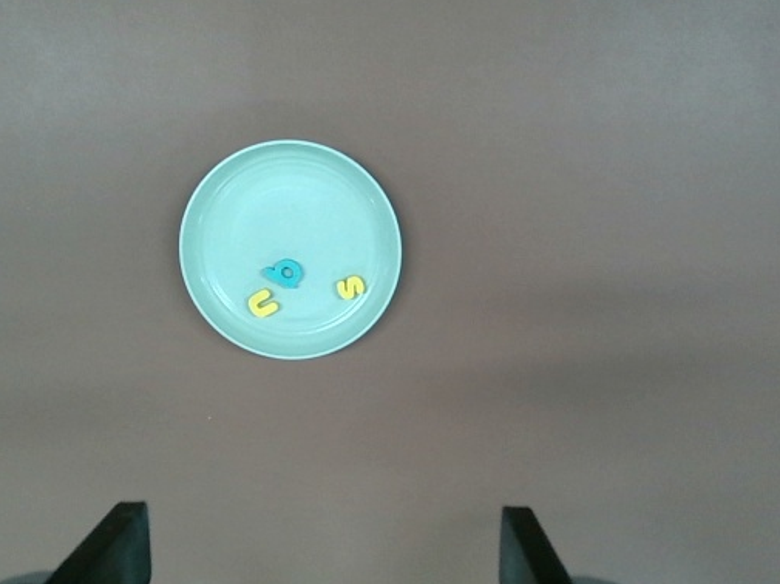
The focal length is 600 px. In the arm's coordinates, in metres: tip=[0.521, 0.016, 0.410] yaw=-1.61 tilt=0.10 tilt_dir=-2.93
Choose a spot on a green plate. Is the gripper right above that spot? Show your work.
Green plate: at (288, 192)
Going straight down, the gripper lands at: (342, 273)
Offset right in the picture ≈ -0.049 m
Offset up in the picture ≈ 0.075 m
Picture right, in the arm's axes = (cos(yaw), sin(yaw)) = (cos(-1.61), sin(-1.61)) = (-0.039, -0.999)
Picture up, in the arm's axes = (-sin(yaw), cos(yaw)) = (0.999, -0.039)
Move = offset right × picture right + offset up × picture up = -0.049 × (-0.039, -0.999) + 0.075 × (0.999, -0.039) = (0.077, 0.046) m
Goal = tip + move = (0.521, 0.016) + (0.077, 0.046) = (0.598, 0.062) m
Distance to move = √(0.077² + 0.046²) = 0.090 m
Lined up (within 0.02 m)? 0.090 ≥ 0.02, so no
